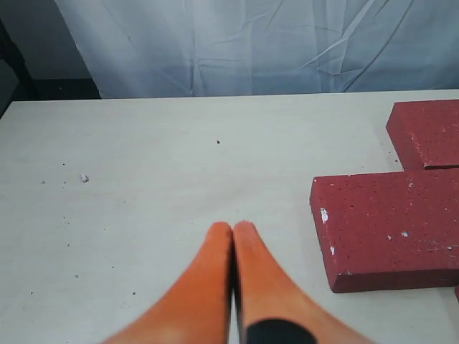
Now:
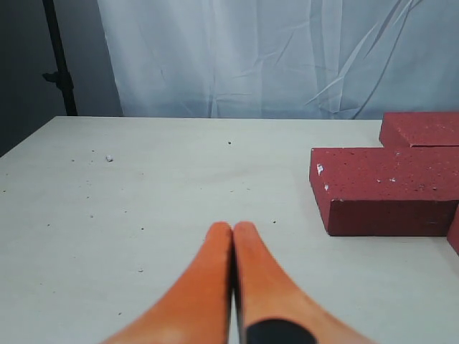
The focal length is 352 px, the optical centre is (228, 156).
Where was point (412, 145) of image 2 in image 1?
[426, 166]
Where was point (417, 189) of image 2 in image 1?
[430, 250]
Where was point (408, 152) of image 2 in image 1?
[422, 180]
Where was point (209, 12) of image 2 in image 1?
out of view
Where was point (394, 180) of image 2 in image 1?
[406, 234]
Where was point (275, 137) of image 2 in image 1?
[270, 129]
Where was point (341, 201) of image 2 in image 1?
[349, 274]
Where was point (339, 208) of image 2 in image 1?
[346, 278]
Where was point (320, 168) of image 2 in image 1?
[324, 216]
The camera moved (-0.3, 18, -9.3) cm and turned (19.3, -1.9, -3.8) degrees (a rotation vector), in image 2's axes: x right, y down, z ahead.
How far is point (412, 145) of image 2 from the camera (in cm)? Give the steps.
In image 1: (426, 166)
Lens distortion: small
Without the rotation = (426, 166) rotated by (-19.3, 1.9, 3.8) degrees = (453, 308)
Shift in y = 308 - 145 = 163 px
Pixels from centre = 308 - 156 = 152 px
Depth = (focal length × move down - pixels from centre × move ahead) / shift = (352 × 18 - 152 × (-9.3)) / 163 = (6336 - (-1413.6)) / 163 = 7749.6 / 163 = 47.5 cm
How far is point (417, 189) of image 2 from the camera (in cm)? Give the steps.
In image 1: (430, 250)
Lens distortion: small
Without the rotation = (430, 250) rotated by (-19.3, 1.9, 3.8) degrees = (472, 418)
Shift in y = 418 - 189 = 229 px
Pixels from centre = 418 - 156 = 262 px
Depth = (focal length × move down - pixels from centre × move ahead) / shift = (352 × 18 - 262 × (-9.3)) / 229 = (6336 - (-2436.6)) / 229 = 8772.6 / 229 = 38.3 cm
